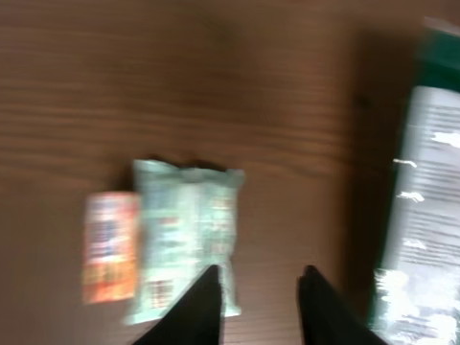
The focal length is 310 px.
What depth does the camera see the red packet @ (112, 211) at?
1: 0.456 m
2: 0.216 m
3: 0.049 m
4: 0.103 m
-> 2
Left or right: which way must the jaws travel to line up with the red packet?
1: right
2: left
-> 2
